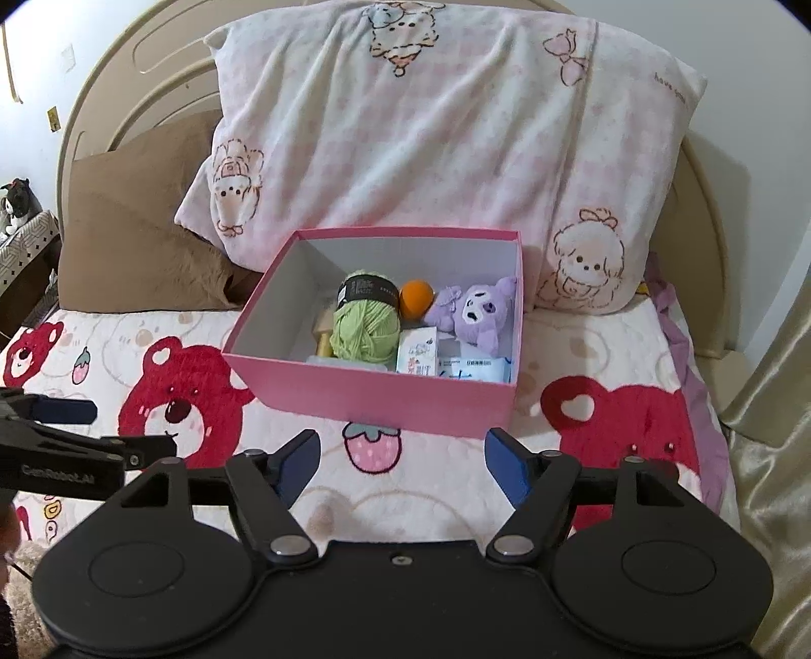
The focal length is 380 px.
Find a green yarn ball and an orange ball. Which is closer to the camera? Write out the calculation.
Green yarn ball: at (365, 329), depth ≈ 40.1 cm
Orange ball: at (417, 299), depth ≈ 44.7 cm
Comparison: 40.1 < 44.7
Answer: green yarn ball
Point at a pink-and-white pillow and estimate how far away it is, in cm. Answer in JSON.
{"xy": [446, 141], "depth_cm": 38.7}
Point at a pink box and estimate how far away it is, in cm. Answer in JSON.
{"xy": [375, 401], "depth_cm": 35.2}
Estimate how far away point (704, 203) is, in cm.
43.5
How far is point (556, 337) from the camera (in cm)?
43.8
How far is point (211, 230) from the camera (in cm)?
49.4
